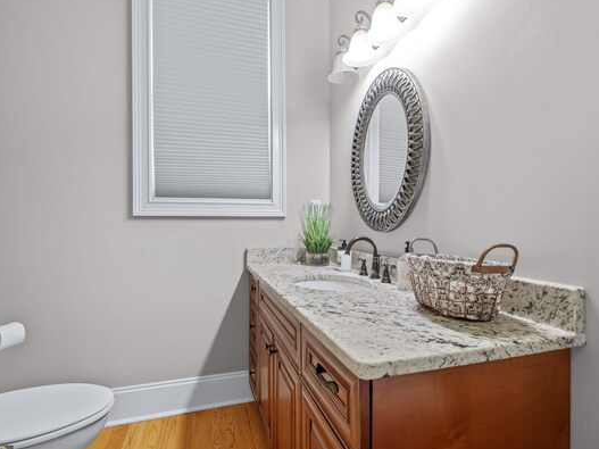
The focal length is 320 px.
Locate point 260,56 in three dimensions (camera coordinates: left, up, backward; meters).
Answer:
(0.25, 1.08, -2.08)

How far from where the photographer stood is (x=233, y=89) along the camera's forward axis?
203 centimetres

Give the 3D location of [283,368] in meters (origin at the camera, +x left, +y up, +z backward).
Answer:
(0.06, -0.53, -1.18)

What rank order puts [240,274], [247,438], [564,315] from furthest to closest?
[240,274], [247,438], [564,315]

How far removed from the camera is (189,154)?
1955 millimetres

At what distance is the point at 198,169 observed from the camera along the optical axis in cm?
197

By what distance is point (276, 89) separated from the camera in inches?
82.0

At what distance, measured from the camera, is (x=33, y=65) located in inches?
67.9

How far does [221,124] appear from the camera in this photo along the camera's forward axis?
2.00 m

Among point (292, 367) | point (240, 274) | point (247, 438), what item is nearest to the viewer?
point (292, 367)

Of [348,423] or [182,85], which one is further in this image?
[182,85]

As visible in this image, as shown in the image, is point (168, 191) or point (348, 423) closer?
point (348, 423)

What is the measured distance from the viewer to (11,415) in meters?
1.20

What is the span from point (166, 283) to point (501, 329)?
173 cm

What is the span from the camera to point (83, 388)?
142cm

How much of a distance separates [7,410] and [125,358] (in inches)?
25.2

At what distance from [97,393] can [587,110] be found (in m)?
1.92

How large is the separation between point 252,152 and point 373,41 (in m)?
0.96

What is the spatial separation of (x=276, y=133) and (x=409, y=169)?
1023 millimetres

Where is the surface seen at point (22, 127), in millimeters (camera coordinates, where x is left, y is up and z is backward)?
(1446, 504, -1709)

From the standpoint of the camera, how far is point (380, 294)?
119 centimetres

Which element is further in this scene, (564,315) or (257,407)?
(257,407)

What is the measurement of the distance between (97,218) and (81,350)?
0.73 m
